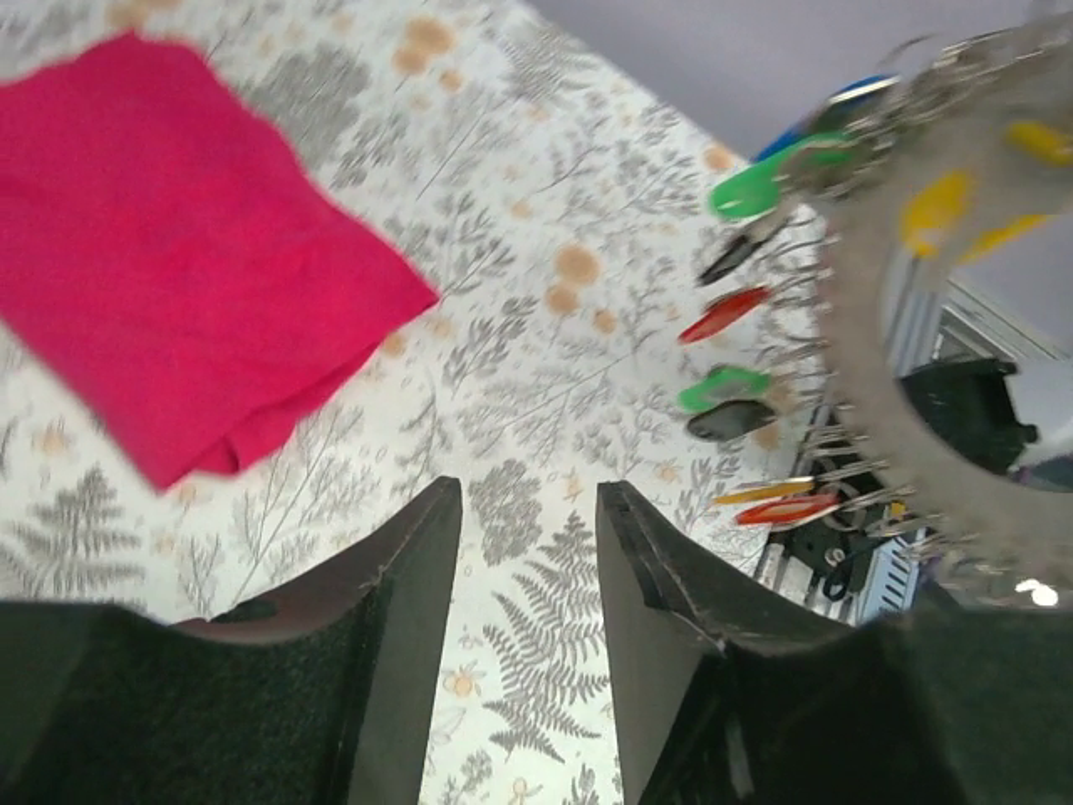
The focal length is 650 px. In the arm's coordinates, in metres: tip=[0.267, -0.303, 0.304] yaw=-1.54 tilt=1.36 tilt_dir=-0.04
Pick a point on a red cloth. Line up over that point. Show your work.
Red cloth: at (180, 275)
Where the gripper would land: (379, 646)
Offset right in the image ~ -0.155 m
Offset up in the image ~ 0.219 m
Image right, in the arm's axes = (cos(yaw), sin(yaw)) = (cos(-1.54), sin(-1.54)) = (0.031, -1.000)
Image up, in the arm's axes = (-sin(yaw), cos(yaw)) = (1.000, 0.031)
Move = offset right * image right + offset up * image up = -0.155 * (0.031, -1.000) + 0.219 * (1.000, 0.031) = (0.214, 0.162) m
Target = tip + move = (0.267, -0.303) + (0.214, 0.162) = (0.481, -0.141) m
Length of the move = sqrt(0.214**2 + 0.162**2) = 0.268 m
Lined up before the move (within 0.02 m)? 0.268 >= 0.02, so no
